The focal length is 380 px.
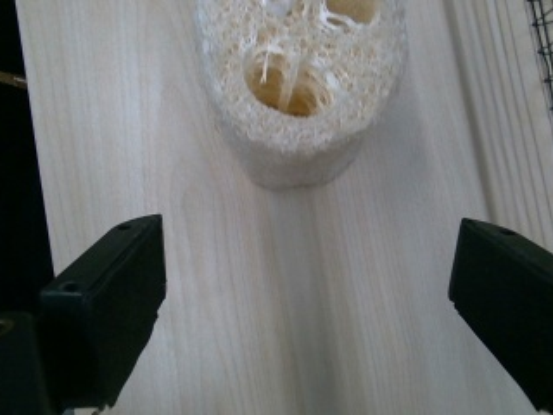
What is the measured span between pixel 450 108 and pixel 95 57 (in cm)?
17.1

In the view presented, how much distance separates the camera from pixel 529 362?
72mm

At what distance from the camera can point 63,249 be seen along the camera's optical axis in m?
0.175

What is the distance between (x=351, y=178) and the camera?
17.6 cm

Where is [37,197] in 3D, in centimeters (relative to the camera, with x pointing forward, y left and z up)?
(27.7, 17.9, 0.7)

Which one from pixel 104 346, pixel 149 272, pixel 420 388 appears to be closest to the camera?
pixel 104 346

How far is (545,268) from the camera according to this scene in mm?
71

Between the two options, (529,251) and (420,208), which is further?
(420,208)

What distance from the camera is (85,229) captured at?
0.175 metres

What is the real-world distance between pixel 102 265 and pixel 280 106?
2.54 inches

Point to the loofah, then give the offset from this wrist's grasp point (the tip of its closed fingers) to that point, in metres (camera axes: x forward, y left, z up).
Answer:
(303, 78), offset (-0.009, 0.000, 0.042)

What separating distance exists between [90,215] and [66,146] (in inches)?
1.40

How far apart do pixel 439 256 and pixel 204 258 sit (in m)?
0.108

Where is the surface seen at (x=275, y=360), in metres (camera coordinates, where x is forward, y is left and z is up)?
(0.172, 0.000, -0.070)

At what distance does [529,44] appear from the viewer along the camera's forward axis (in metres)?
0.177

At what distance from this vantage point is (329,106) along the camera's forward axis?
10.2 centimetres

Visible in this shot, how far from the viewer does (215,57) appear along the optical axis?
0.320 ft

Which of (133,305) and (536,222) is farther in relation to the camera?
(536,222)
